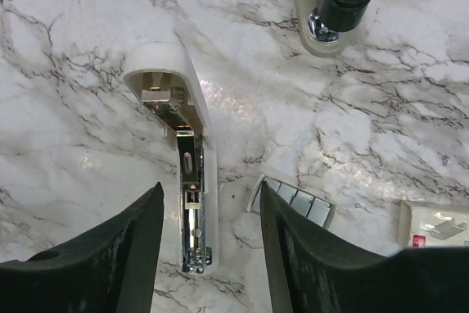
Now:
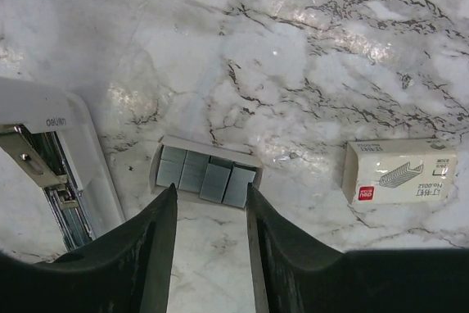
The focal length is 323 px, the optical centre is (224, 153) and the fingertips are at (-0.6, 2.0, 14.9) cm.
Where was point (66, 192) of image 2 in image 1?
[193, 195]
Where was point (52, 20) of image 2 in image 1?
[211, 88]
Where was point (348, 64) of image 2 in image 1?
[400, 141]
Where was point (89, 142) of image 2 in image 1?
[212, 168]
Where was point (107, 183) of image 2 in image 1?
[216, 203]
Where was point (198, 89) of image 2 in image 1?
[293, 145]
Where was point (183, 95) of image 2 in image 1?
[282, 147]
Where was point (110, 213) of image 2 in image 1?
[212, 229]
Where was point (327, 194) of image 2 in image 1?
[384, 245]
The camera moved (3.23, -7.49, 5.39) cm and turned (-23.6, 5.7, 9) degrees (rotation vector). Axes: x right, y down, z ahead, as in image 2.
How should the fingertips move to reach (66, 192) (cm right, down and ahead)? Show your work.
In image 1: (193, 195)
Lens distortion: small
Corrected for the turn = (193, 195) rotated by (23.6, -5.7, -9) degrees = (155, 67)
Parallax in y = 67 − 192 = -125 px
Pixels from centre = 67 − 153 = -86 px
Depth = (focal length × move down − pixels from centre × move ahead) / parallax = (323 × (-7.49) − (-86) × 5.39) / (-125) = (-2419.27 − (-463.54)) / (-125) = -1955.73 / (-125) = 15.6 cm
Right of the camera = (x − centre x) × depth / focal length = (66 − 224) × 15.6 / 323 = -7.6 cm
Down from the camera = (y − centre y) × depth / focal length = (192 − 153) × 15.6 / 323 = 1.9 cm
From the fingertips = (right, down, depth) − fingertips = (-7.6, 1.9, 15.6) − (-0.6, 2.0, 14.9) = (-7.0, -0.1, 0.7) cm
Between the fingers? no
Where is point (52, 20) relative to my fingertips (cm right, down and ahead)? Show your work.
In image 1: (211, 88)
Lens distortion: small
Corrected for the turn = (211, 88) rotated by (23.6, -5.7, -9) degrees = (148, -68)
Parallax in x = 148 − 52 = 96 px
Pixels from centre = 148 − 224 = -76 px
Depth = (focal length × move right − pixels from centre × move ahead) / parallax = (323 × 3.23 − (-76) × 5.39) / 96 = (1043.29 − (-409.64)) / 96 = 1452.93 / 96 = 15.1 cm
Right of the camera ≈ -8.2 cm
Down from the camera ≈ -6.3 cm
From the fingertips = (right, down, depth) − fingertips = (-8.2, -6.3, 15.1) − (-0.6, 2.0, 14.9) = (-7.6, -8.3, 0.2) cm
Between the fingers? no
